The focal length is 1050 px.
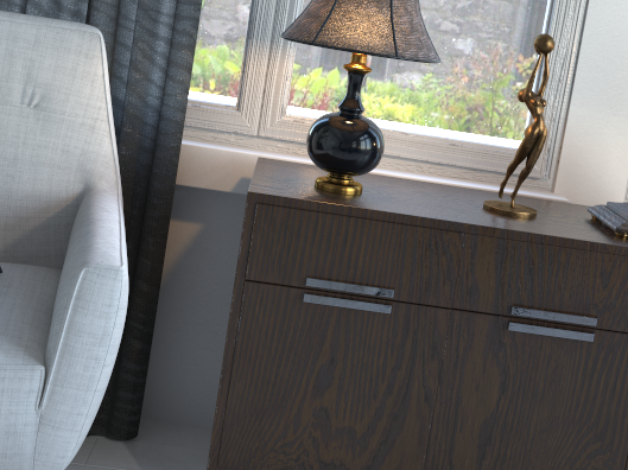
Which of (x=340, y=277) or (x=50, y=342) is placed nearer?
(x=50, y=342)

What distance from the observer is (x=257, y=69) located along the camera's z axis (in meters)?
2.14

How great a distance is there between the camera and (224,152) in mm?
2107

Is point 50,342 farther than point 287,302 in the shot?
No

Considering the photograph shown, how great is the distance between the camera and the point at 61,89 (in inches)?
73.9

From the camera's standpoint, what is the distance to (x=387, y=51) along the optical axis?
166 cm

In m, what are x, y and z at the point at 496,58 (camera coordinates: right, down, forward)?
(0.38, -0.37, 2.16)

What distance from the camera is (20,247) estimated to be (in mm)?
1918

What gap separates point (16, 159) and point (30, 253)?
0.17 meters

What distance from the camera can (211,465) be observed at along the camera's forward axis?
1.80 metres

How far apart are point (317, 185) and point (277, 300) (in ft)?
0.71

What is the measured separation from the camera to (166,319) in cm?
226

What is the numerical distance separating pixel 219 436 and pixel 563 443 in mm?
577

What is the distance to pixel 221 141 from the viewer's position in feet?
7.15

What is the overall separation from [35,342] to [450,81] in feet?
3.42

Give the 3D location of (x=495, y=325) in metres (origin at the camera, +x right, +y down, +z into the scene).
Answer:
(0.30, 0.15, 1.75)

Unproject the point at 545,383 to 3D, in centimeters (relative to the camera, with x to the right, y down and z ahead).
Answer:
(39, 25, 177)

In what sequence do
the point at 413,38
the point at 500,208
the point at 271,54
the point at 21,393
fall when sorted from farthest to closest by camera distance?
the point at 271,54 > the point at 500,208 > the point at 413,38 > the point at 21,393

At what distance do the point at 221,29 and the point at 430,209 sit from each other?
0.65 metres

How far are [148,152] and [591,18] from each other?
3.09 ft

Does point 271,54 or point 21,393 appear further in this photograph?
point 271,54

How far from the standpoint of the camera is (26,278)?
1.80 metres

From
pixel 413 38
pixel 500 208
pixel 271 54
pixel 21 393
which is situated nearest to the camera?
pixel 21 393
